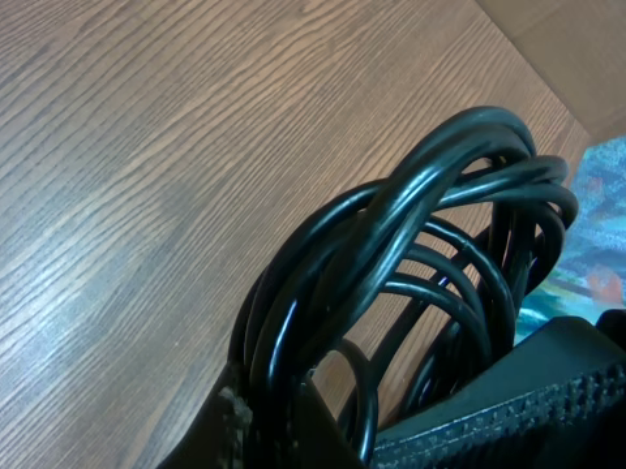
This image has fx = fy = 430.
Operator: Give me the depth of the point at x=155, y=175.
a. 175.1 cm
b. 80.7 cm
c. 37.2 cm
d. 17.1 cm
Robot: c
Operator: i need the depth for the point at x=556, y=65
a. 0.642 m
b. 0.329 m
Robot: a
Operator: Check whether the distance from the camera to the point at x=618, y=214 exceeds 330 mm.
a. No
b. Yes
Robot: b
